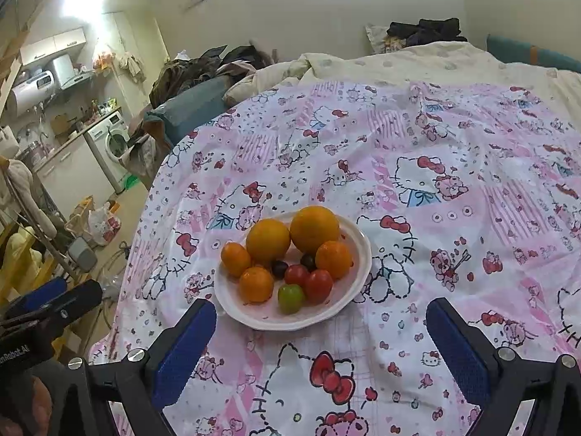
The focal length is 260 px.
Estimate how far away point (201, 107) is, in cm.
63.9
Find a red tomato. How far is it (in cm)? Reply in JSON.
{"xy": [318, 286], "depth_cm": 27.2}
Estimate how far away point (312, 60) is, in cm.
92.7
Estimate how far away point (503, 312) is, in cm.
21.0
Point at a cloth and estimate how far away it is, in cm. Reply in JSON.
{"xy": [484, 158], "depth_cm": 34.7}
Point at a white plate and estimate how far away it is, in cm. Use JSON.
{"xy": [265, 316], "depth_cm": 27.2}
